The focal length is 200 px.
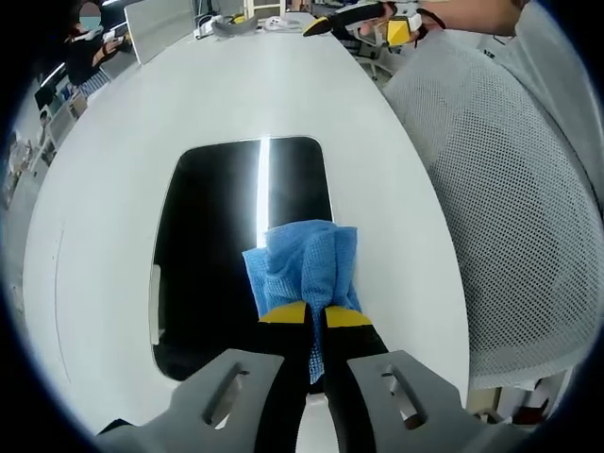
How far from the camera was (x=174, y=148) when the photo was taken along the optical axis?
0.20 metres

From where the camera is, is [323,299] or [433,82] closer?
[323,299]

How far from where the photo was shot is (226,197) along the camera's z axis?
16.5 centimetres

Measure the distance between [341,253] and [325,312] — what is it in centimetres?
4.0

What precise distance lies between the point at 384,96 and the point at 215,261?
32.5 cm

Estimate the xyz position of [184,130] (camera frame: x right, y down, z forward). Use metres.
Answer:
(-0.169, -0.124, 0.210)

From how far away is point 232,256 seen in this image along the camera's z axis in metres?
0.14

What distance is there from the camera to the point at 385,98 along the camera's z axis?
0.26m

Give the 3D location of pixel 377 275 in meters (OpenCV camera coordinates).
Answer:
(0.053, 0.041, 0.145)

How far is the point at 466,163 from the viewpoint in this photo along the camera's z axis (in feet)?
0.53

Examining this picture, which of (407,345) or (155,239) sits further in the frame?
(155,239)

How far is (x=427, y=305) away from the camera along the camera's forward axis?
0.440 ft

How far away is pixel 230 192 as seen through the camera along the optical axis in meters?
0.17

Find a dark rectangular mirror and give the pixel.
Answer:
[226,256]

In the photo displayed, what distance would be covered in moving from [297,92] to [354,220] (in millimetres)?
210

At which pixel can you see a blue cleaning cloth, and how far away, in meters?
(307, 270), 0.116 meters

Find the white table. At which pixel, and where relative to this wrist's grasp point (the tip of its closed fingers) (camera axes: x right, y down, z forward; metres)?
(236,93), offset (-0.110, -0.248, 0.121)

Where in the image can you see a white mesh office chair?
(510, 207)

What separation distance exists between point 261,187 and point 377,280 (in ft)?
0.41

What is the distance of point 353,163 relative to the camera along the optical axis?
190mm
